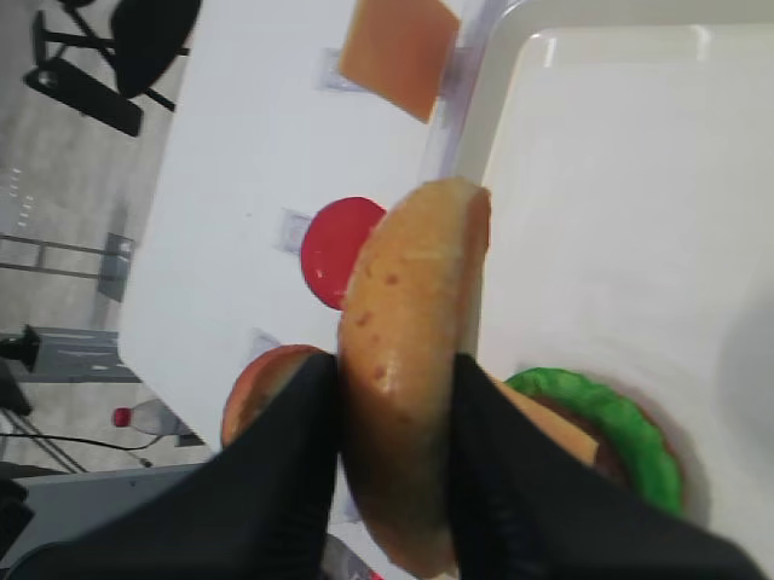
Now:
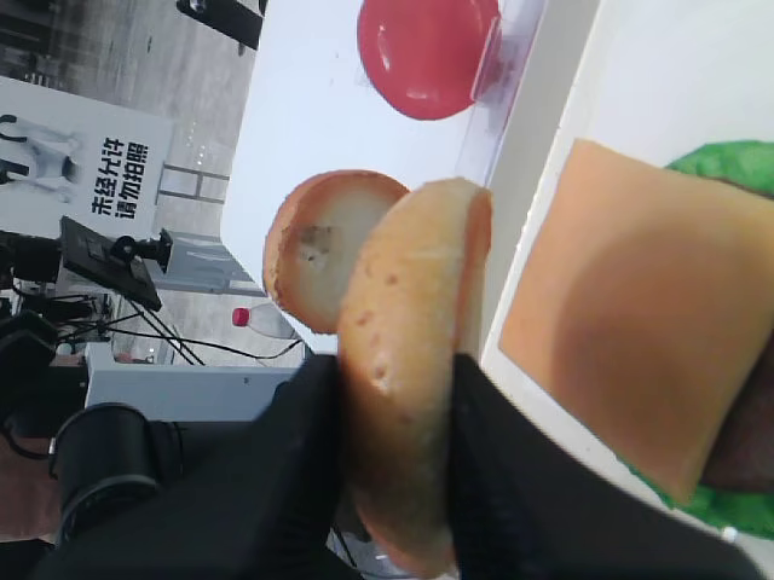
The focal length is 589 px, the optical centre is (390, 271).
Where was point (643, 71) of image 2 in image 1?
[497, 296]
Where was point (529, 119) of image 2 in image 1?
hidden
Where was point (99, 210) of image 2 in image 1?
out of view
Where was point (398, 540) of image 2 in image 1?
on the gripper
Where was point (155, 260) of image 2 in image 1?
[19, 360]
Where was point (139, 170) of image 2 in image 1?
out of view
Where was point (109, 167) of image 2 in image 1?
out of view
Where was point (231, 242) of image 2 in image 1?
[134, 362]
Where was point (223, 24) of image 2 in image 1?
[75, 99]
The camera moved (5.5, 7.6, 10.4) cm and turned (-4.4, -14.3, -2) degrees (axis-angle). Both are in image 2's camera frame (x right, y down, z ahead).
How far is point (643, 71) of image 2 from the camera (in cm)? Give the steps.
Same point in image 1: (497, 296)
Lens distortion: small
Without the rotation = (497, 296) rotated by (4.4, 14.3, 2) degrees = (659, 257)
Disparity in y = 257 - 71 = 186 px
Pixels from centre = 257 - 271 = -14 px
Depth = (focal length * move down - pixels from centre * move ahead) / disparity = (589 * 7.6 - (-14) * 10.4) / 186 = (4476.4 - (-145.6)) / 186 = 4622 / 186 = 24.8 cm
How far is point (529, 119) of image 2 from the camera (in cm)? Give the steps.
Same point in image 1: hidden, so can't triangulate
Depth ~ 28.1 cm
